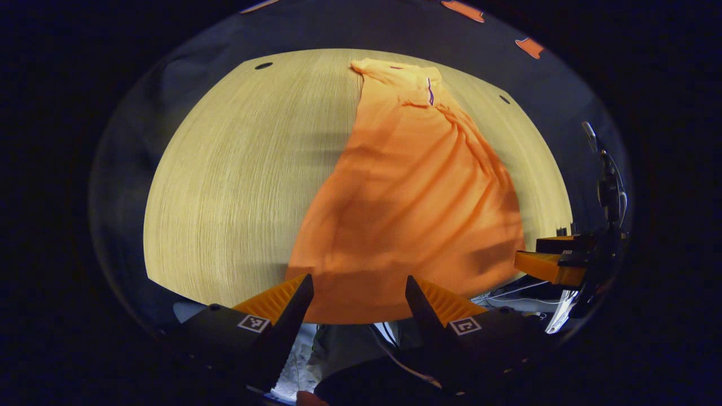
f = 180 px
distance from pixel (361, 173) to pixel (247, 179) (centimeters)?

15.7

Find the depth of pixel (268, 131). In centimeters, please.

23.4

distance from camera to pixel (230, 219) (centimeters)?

19.2

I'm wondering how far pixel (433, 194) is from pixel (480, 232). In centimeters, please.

10.4

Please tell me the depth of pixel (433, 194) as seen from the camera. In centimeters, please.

23.6

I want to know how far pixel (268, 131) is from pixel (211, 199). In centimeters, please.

14.8

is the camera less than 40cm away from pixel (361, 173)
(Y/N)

Y

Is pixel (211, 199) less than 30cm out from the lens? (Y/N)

Y

